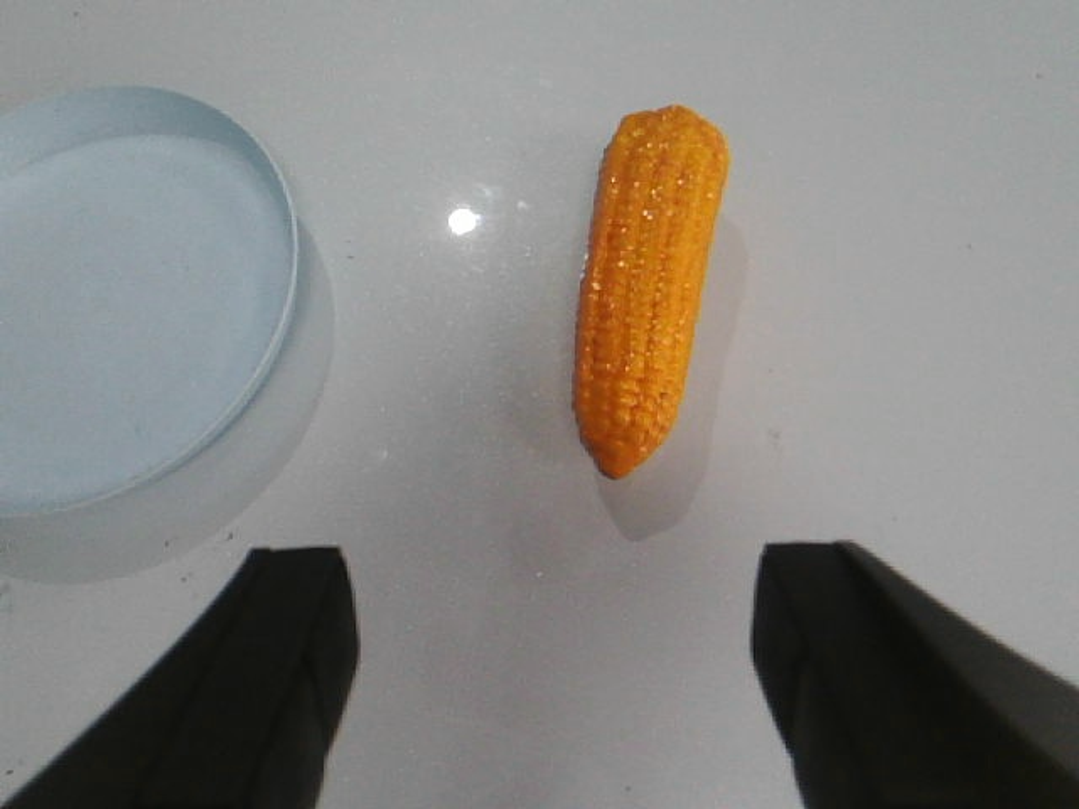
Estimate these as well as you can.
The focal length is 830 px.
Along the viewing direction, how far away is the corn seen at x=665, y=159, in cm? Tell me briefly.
In camera coordinates, the corn seen at x=665, y=159 has a depth of 29.0 cm.
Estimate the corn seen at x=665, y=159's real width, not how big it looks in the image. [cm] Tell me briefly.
Width-wise, the corn seen at x=665, y=159 comes in at 4.0 cm.
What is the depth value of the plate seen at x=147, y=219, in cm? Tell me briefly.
Relative to the camera, the plate seen at x=147, y=219 sits at a depth of 35.4 cm.
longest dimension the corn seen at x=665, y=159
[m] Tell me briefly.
Physically, the corn seen at x=665, y=159 is about 0.134 m in length.
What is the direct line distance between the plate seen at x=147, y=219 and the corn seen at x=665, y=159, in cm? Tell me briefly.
The plate seen at x=147, y=219 and the corn seen at x=665, y=159 are 21.9 cm apart.
